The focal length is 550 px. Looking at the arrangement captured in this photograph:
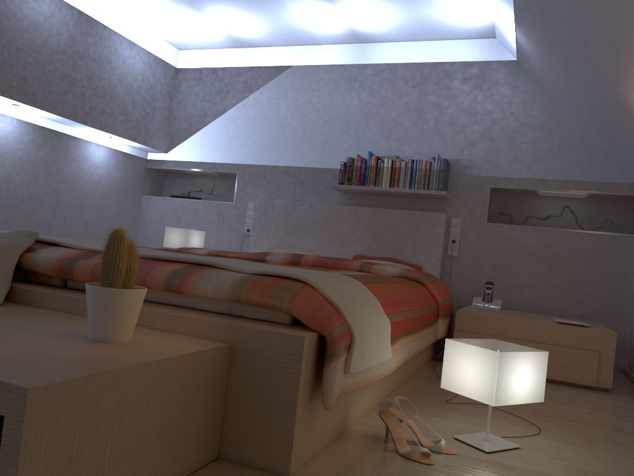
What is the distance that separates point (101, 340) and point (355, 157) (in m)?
3.33

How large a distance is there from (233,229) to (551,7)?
10.2ft

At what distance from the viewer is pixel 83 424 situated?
995 millimetres

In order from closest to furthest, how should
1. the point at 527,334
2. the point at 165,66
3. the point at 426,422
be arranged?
the point at 426,422 < the point at 527,334 < the point at 165,66

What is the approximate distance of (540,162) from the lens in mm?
4062

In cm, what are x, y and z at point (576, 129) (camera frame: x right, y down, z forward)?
(189, -78, 399)

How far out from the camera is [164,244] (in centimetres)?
457

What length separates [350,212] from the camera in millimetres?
4460

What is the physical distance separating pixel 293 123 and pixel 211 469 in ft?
12.4

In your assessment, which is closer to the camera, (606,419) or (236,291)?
(236,291)

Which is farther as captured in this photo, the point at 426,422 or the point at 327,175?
the point at 327,175

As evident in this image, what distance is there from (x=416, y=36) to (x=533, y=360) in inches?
129

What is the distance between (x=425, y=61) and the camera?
4.43 meters

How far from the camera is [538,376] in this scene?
5.95 ft

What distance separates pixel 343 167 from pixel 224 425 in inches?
124

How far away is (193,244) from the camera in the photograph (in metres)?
4.59

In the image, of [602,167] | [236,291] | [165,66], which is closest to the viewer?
[236,291]

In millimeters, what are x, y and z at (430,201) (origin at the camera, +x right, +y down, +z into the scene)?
(897, -286, 4337)

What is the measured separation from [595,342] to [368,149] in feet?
7.55

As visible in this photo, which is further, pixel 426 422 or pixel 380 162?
pixel 380 162

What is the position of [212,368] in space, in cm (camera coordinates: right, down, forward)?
(-26, 33, 139)

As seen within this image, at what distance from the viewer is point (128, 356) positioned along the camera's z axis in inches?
46.4

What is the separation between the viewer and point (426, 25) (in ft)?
13.6
